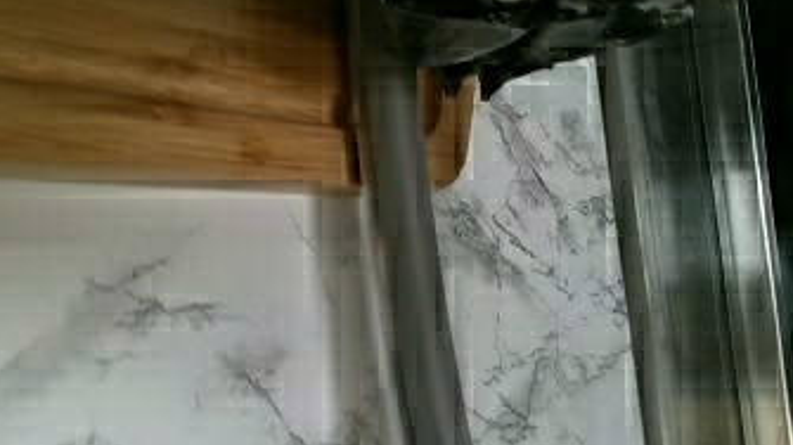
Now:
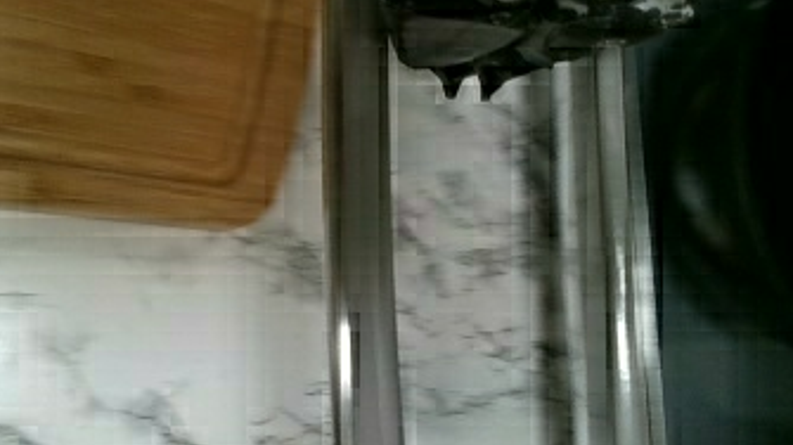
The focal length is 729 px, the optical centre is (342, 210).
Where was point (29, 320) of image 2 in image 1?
[211, 341]
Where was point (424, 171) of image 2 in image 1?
[549, 113]
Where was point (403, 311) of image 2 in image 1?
[547, 273]
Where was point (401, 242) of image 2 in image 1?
[538, 195]
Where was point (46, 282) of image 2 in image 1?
[223, 285]
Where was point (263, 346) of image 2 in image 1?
hidden
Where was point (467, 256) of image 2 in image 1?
[586, 206]
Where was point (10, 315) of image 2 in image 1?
[188, 338]
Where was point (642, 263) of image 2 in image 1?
[766, 200]
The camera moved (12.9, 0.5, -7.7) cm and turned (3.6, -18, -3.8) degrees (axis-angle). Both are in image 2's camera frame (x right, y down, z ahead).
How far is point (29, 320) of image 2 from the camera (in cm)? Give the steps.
Same point in image 1: (211, 341)
Lens distortion: small
Corrected for the turn = (211, 341) rotated by (-3.6, 18, 3.8) degrees = (432, 386)
Disparity in x = 432 - 29 = 403 px
Pixels from centre = 432 - 342 = 90 px
Depth = (focal length · move right - pixels from centre · move ahead) / disparity = (729 · 12.9 - 90 · (-7.7)) / 403 = (9404.1 - (-693)) / 403 = 10097.1 / 403 = 25.1 cm
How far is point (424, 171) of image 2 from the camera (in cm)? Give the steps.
Same point in image 1: (549, 113)
Lens distortion: small
Corrected for the turn = (549, 113) rotated by (-3.6, 18, 3.8) degrees = (834, 172)
Disparity in x = 834 - 424 = 410 px
Pixels from centre = 834 - 342 = 492 px
Depth = (focal length · move right - pixels from centre · move ahead) / disparity = (729 · 12.9 - 492 · (-7.7)) / 410 = (9404.1 - (-3788.4)) / 410 = 13192.5 / 410 = 32.2 cm
